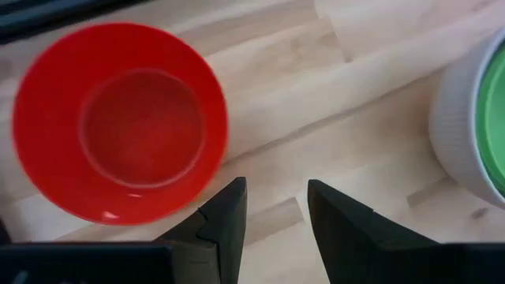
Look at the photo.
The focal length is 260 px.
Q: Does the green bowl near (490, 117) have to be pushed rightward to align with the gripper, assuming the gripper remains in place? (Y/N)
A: N
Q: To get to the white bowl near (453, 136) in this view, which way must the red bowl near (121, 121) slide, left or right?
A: right
